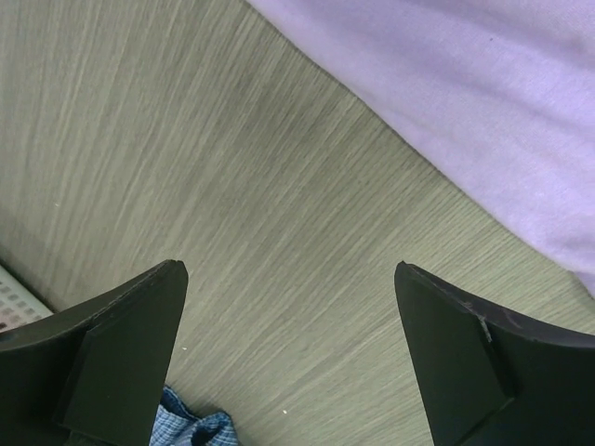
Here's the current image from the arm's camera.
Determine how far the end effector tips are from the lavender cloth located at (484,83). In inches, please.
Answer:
About 5 in.
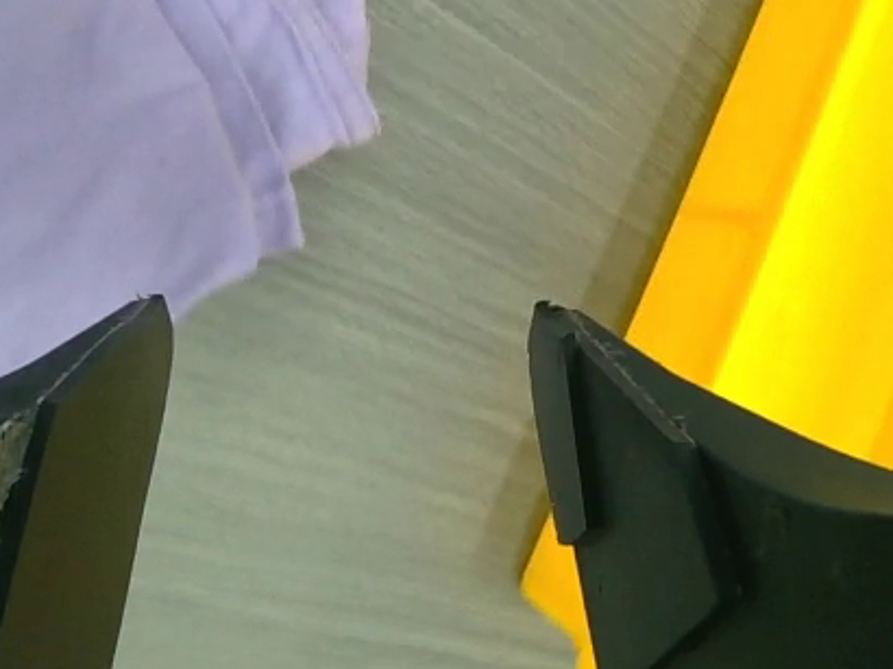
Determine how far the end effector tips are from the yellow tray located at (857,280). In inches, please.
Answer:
About 16 in.
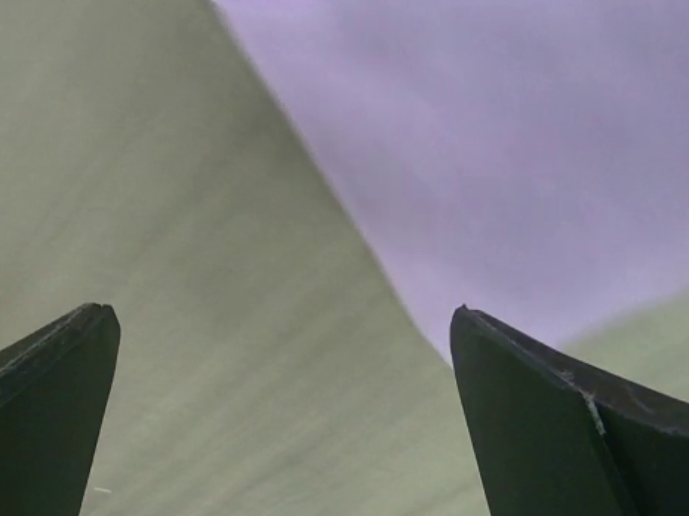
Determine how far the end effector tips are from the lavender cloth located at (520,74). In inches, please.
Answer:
About 4 in.
